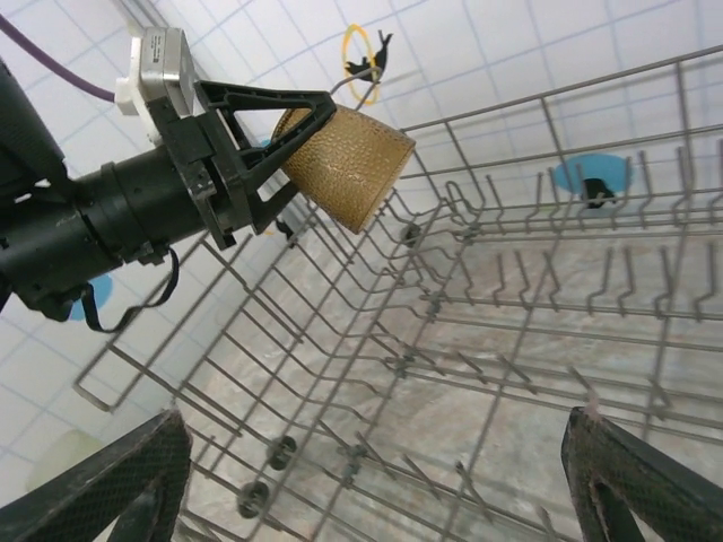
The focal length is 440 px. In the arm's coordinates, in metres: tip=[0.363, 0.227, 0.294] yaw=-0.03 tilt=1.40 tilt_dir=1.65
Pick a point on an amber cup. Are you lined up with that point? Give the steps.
Amber cup: at (351, 164)
Spot straight below the gripper: below the image
Error right in the image: about -0.025 m
Error up in the image: about 0.195 m
Image right, in the arm's axes = (cos(yaw), sin(yaw)) = (cos(-0.03), sin(-0.03)) = (1.000, -0.030)
Image up, in the arm's axes = (-sin(yaw), cos(yaw)) = (0.030, 1.000)
Move = error right * image right + error up * image up = -0.025 * (1.000, -0.030) + 0.195 * (0.030, 1.000) = (-0.019, 0.196) m
Goal = tip + move = (0.363, 0.227) + (-0.019, 0.196) = (0.344, 0.423) m
Distance to move = sqrt((-0.019)^2 + 0.196^2) = 0.197 m
Lined up (within 0.02 m)? 0.197 >= 0.02, so no
